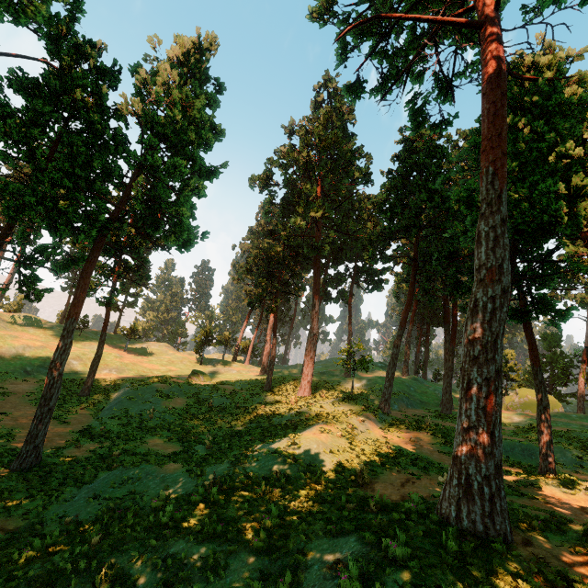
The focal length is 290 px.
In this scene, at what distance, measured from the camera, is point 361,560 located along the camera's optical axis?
6246 millimetres

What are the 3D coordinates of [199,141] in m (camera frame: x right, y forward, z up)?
(-6.59, 20.56, 10.63)

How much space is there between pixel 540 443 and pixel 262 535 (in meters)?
16.9

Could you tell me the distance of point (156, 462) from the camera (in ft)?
47.6

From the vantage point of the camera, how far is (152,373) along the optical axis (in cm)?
4006

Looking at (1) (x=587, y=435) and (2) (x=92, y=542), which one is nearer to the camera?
(2) (x=92, y=542)

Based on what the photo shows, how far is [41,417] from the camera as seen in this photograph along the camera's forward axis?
15148mm

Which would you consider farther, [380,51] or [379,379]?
[379,379]

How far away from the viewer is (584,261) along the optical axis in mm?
11703

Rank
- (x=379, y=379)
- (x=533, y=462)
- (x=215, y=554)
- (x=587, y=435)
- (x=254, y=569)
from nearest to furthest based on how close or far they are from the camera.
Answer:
(x=254, y=569) < (x=215, y=554) < (x=533, y=462) < (x=587, y=435) < (x=379, y=379)

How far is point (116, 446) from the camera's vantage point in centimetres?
1811

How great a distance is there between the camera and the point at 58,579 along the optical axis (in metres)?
7.80

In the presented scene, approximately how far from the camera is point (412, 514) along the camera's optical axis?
816 cm

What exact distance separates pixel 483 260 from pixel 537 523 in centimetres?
759

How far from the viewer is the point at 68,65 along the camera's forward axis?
51.9ft

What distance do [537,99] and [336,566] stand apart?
21170 millimetres

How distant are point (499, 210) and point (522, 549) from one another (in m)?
9.33

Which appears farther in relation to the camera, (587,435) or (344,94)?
(587,435)

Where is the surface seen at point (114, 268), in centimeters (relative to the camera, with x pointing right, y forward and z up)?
(-1974, 3231, 278)

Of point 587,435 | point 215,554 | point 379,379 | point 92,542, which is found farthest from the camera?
point 379,379

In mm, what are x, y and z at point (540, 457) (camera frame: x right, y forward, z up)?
(13569, 16172, -9021)

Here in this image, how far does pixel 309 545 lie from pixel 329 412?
15390mm

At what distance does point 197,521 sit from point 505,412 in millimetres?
39794
